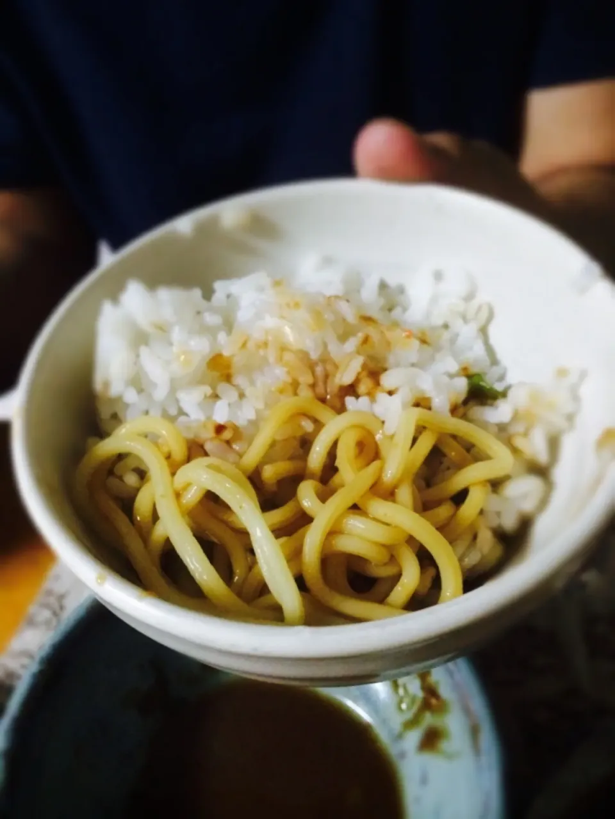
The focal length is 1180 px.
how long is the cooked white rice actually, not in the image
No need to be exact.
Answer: around 4 inches
